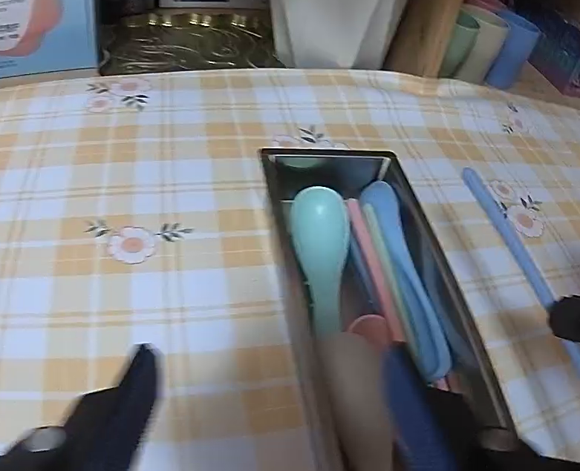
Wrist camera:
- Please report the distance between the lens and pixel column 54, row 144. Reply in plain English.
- Roughly 32.4 cm from the viewpoint.
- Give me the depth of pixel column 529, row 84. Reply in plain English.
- Maybe 63.9 cm.
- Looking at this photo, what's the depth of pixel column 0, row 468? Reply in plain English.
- I'd say 6.3 cm.
